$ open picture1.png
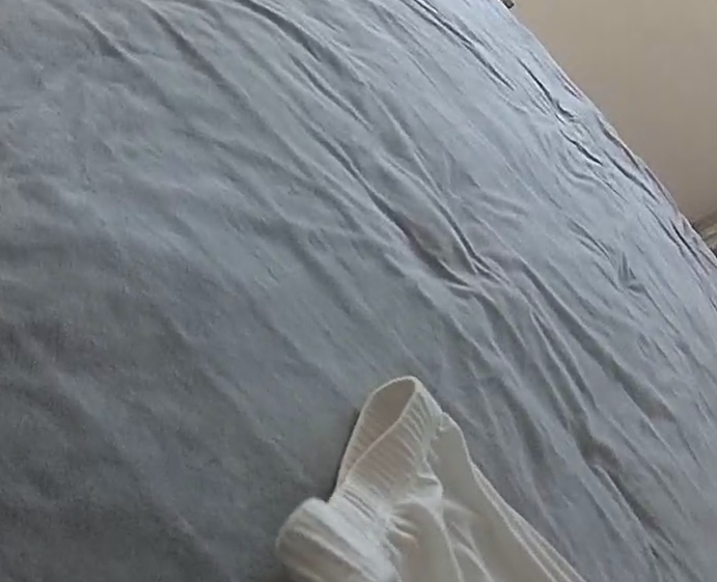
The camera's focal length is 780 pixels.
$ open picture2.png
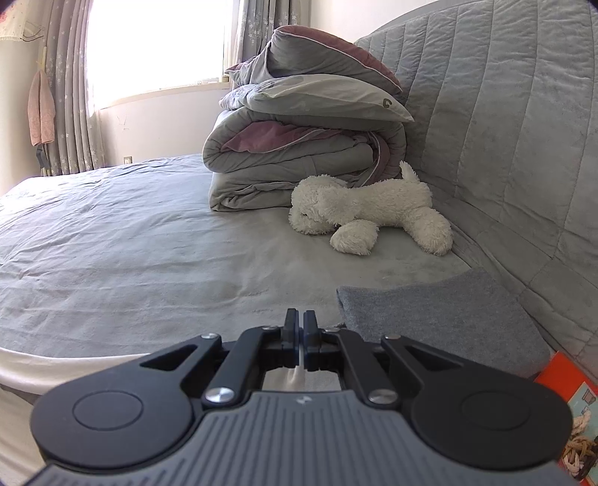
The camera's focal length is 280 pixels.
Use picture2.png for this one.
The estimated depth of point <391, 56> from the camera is 0.81 meters.
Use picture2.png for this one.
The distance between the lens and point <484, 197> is 0.46 meters.
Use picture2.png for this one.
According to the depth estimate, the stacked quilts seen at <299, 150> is 0.65 meters from the camera.
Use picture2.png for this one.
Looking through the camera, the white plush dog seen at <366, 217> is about 0.51 meters away.
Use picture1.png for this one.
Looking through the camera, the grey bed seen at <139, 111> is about 0.36 meters away.
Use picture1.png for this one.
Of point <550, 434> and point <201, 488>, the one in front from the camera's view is point <201, 488>.
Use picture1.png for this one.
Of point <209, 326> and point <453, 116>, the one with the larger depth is point <453, 116>.
